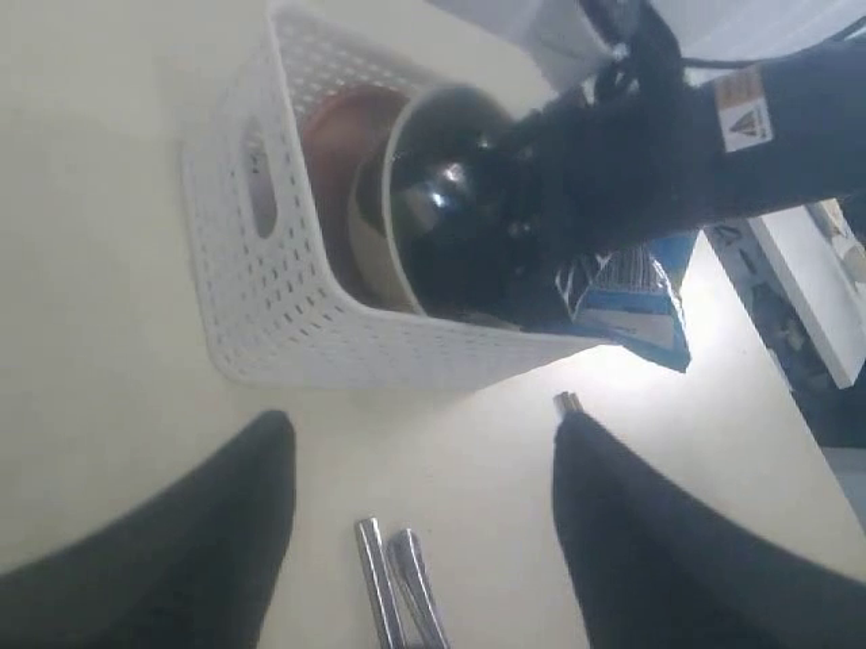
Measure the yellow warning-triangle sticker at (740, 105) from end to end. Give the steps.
True size ≈ 2.6 cm
Opposite edges: (734, 73), (749, 146)
Apparent size = sqrt((749 - 734)^2 + (146 - 73)^2) = 75 px
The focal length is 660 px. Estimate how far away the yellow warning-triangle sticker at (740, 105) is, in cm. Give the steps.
Depth = focal length * true size / apparent size = 660 * 2.6 / 75 = 22.9 cm
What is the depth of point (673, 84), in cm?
23.3
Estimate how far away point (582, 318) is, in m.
0.338
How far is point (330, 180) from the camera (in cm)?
30.6
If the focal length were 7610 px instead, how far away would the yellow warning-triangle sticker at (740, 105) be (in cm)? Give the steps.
Depth = focal length * true size / apparent size = 7610 * 2.6 / 75 = 263.8 cm
